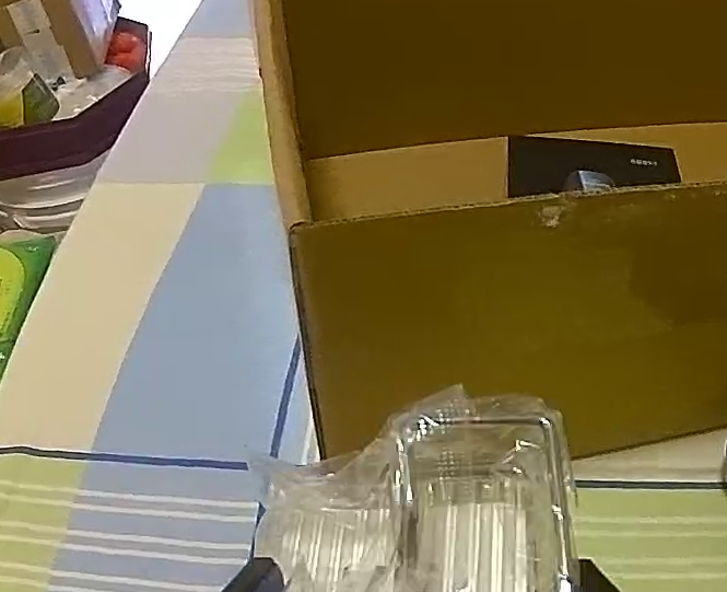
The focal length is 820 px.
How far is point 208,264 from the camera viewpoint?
378 mm

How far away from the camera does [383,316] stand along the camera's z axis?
0.718ft

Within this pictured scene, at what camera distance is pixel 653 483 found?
284 millimetres

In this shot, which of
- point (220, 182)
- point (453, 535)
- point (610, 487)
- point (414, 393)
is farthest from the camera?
point (220, 182)

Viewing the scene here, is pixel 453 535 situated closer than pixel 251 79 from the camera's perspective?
Yes

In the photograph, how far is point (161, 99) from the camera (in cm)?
48.9

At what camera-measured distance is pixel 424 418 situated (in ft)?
0.50

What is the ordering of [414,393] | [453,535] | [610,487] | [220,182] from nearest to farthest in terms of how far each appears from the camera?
[453,535] → [414,393] → [610,487] → [220,182]

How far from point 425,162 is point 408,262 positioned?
0.23m

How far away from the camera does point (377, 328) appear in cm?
22.1

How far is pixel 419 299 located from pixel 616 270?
5.6cm

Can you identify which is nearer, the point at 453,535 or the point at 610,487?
the point at 453,535

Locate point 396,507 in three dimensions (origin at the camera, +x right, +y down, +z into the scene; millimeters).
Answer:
(6, 37, 141)

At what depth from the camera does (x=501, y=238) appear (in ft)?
0.67

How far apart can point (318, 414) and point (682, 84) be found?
0.31 metres

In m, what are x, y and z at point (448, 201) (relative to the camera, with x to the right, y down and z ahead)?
(0.042, -0.047, 0.402)

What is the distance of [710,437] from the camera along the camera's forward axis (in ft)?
0.97

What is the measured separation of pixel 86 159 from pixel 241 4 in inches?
17.79

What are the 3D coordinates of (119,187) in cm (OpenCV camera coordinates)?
(-13.2, -6.0, 42.6)

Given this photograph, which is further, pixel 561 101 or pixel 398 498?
pixel 561 101

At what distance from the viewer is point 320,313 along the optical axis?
21.4 cm

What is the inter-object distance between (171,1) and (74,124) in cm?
65.0

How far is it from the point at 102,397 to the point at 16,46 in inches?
29.52
